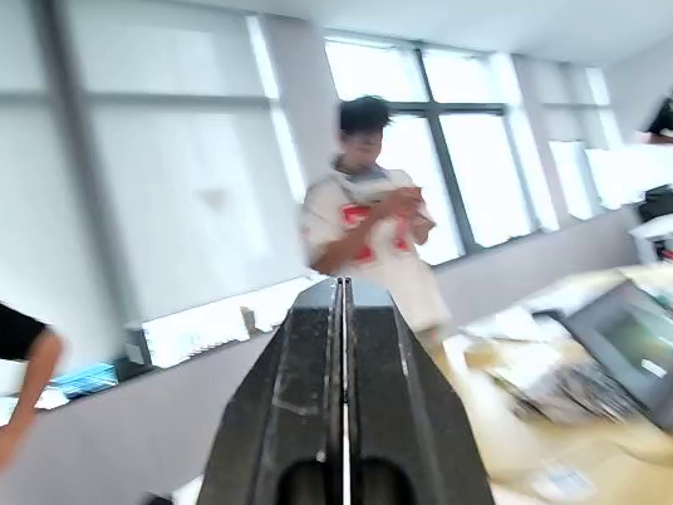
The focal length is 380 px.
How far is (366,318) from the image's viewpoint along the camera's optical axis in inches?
2.87

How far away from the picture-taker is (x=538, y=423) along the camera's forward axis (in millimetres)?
725

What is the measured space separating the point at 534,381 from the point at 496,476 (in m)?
0.29

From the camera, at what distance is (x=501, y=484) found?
58.8 centimetres

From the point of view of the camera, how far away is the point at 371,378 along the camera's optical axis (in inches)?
2.41

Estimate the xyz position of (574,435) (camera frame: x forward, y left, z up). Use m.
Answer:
(0.652, -0.418, -0.322)

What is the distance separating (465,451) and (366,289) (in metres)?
0.04

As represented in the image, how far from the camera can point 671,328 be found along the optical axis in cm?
76.0

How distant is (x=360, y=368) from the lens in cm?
6.2

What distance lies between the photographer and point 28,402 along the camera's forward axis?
886 mm

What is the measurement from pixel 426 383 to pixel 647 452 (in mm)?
725

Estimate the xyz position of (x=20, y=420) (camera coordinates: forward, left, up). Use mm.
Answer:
(871, 733, -389)

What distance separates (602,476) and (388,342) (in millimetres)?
677

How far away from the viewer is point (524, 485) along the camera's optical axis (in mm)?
569

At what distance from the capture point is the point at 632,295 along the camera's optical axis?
0.80 meters

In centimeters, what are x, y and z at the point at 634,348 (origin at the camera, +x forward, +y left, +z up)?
(68.9, -54.8, -17.7)

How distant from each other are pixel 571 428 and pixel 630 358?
164 mm

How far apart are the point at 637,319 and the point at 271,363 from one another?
3.024ft
